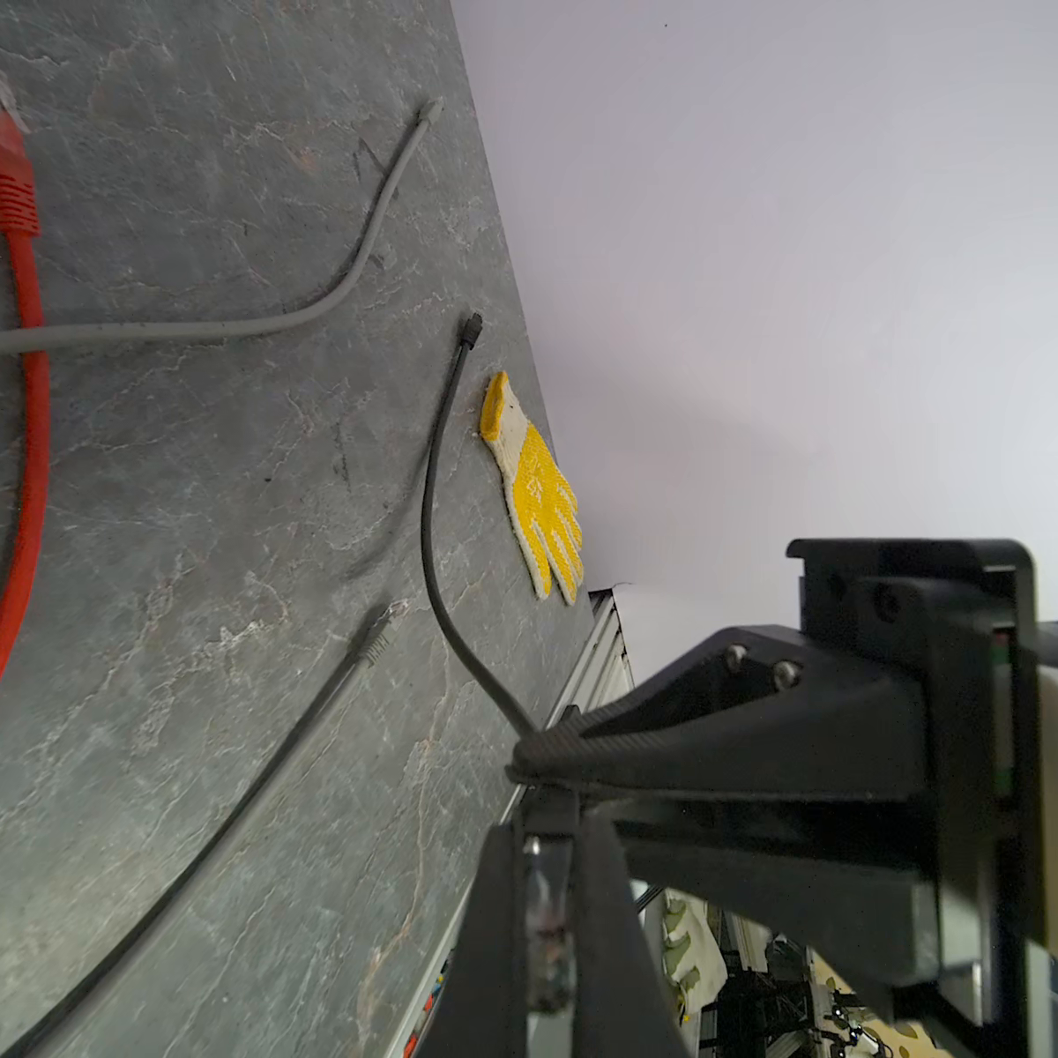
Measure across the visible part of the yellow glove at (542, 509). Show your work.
True span ≈ 22.2 cm
Edge pixels: (496, 375), (574, 599)
Span in pixels = √((574 − 496)² + (599 − 375)²) = 237 px
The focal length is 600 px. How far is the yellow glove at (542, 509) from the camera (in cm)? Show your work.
Distance = focal length × true span ÷ span in pixels = 600 × 22.2 ÷ 237 = 56.2 cm
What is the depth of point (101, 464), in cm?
20.2
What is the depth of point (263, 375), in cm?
27.5
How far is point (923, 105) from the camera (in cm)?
54.3
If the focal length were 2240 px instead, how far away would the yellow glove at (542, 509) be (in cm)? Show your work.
Distance = focal length × true span ÷ span in pixels = 2240 × 22.2 ÷ 237 = 209.8 cm
